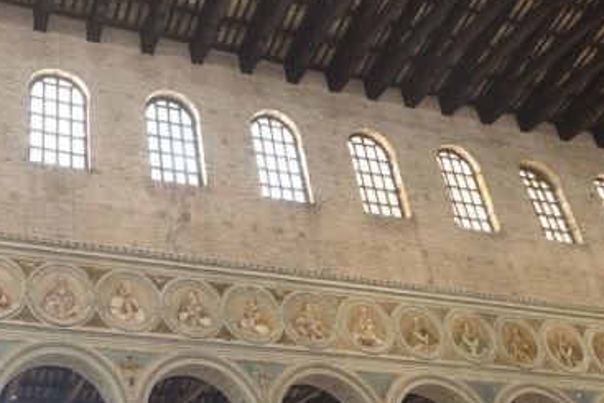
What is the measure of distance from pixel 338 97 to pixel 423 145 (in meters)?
2.53

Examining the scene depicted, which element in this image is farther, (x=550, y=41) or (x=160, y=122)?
(x=550, y=41)

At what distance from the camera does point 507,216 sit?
21.1 m

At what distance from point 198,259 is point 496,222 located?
8.38m

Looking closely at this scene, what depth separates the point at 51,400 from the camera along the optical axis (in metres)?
18.8

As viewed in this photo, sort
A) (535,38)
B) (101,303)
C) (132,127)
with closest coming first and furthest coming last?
1. (101,303)
2. (132,127)
3. (535,38)

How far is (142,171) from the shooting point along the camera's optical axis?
54.7ft

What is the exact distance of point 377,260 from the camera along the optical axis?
1829cm

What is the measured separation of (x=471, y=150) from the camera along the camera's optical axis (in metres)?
22.1

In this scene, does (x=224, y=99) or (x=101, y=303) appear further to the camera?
(x=224, y=99)

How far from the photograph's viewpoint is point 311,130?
65.0 ft

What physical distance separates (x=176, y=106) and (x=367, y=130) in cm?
501

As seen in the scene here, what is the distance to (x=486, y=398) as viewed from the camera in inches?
691

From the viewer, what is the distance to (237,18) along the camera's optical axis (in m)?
19.3

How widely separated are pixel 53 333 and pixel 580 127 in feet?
53.6

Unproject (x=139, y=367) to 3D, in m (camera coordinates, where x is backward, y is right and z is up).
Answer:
(-14.20, -2.93, -3.00)

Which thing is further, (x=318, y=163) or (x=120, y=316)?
(x=318, y=163)

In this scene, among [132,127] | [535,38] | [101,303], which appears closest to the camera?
[101,303]

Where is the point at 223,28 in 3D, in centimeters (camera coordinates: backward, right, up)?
(-1958, -193, 419)

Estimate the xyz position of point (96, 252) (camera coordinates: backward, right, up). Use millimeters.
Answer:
(-14970, -3917, -969)

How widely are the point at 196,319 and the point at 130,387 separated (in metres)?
1.96

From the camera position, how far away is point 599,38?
22.3 metres

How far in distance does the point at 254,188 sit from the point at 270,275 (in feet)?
7.47
